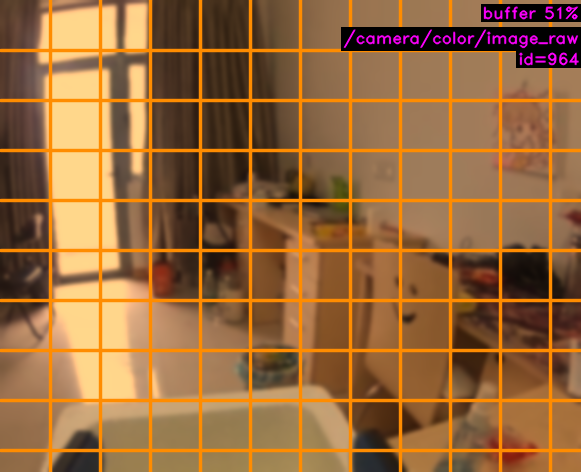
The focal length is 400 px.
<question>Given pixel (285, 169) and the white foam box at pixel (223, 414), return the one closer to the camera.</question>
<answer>the white foam box at pixel (223, 414)</answer>
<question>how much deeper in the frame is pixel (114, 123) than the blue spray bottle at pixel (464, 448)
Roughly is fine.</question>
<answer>2.9 m</answer>
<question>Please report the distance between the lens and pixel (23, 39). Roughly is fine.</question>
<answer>2.6 m</answer>
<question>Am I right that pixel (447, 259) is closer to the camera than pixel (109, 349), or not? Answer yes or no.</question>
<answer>yes</answer>
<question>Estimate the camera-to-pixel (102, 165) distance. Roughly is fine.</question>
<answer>3.3 m</answer>
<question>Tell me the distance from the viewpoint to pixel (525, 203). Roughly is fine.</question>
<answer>1.3 m</answer>
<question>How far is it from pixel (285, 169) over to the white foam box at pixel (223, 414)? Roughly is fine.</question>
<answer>3.2 m</answer>
